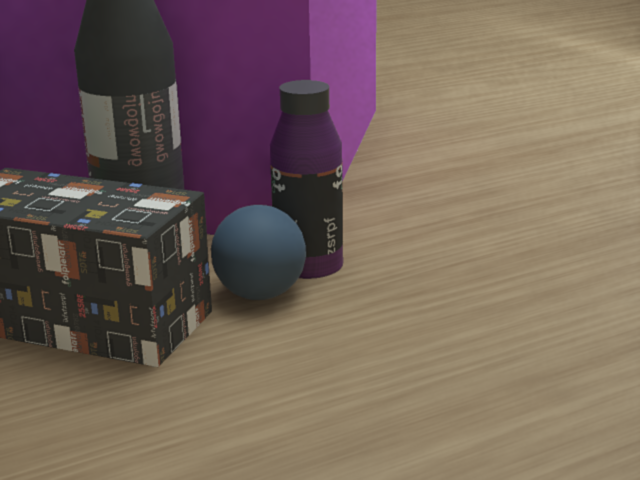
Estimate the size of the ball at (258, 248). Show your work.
True size ≈ 5.5 cm
Edge pixels: (258, 205), (258, 299)
Apparent size = 299 - 205 = 94 px
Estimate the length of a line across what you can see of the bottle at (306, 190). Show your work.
True size ≈ 12.2 cm
Edge pixels: (306, 80), (306, 278)
Apparent size = 278 - 80 = 198 px
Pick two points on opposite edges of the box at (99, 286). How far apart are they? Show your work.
True size ≈ 10.0 cm
Edge pixels: (91, 354), (113, 181)
Apparent size = √((113 - 91)² + (354 - 181)²) = 174 px
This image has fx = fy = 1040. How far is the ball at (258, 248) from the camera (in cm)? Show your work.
Distance = focal length · true size / apparent size = 1040 · 5.5 / 94 = 60.9 cm
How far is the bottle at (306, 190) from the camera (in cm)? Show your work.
Distance = focal length · true size / apparent size = 1040 · 12.2 / 198 = 64.1 cm
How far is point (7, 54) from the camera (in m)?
0.689
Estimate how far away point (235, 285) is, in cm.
60.2
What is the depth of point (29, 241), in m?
0.552
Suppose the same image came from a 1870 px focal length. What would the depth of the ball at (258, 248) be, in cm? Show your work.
Distance = focal length · true size / apparent size = 1870 · 5.5 / 94 = 109.4 cm
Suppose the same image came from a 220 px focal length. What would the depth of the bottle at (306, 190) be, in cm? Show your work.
Distance = focal length · true size / apparent size = 220 · 12.2 / 198 = 13.6 cm
